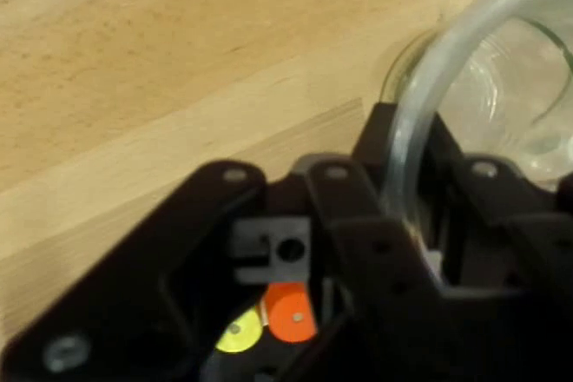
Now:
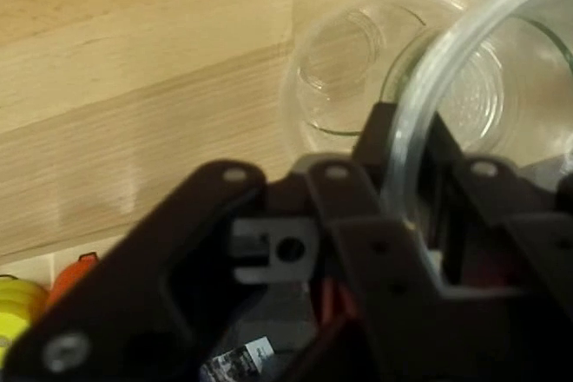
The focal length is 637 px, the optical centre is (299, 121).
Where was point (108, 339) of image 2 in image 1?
on the gripper
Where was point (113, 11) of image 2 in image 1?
[298, 54]
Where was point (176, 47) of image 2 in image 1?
[348, 77]
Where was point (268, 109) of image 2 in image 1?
hidden
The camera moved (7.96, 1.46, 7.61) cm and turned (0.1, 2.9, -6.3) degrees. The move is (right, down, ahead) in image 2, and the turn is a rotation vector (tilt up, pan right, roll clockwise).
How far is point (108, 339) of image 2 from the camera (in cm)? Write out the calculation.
In image 1: it moves with the camera, so can't triangulate
Depth by eye ≈ 8.1 cm
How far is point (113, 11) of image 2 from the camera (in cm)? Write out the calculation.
In image 1: (298, 54)
Lens distortion: small
Corrected for the turn = (298, 54) rotated by (-0.1, -2.9, 6.3) degrees = (273, 54)
Parallax in x = 273 - 113 = 160 px
Pixels from centre = 273 - 299 = -26 px
Depth = (focal length · move right - pixels from centre · move ahead) / parallax = (637 · 7.96 - (-26) · 7.61) / 160 = (5070.52 - (-197.86)) / 160 = 5268.38 / 160 = 32.9 cm
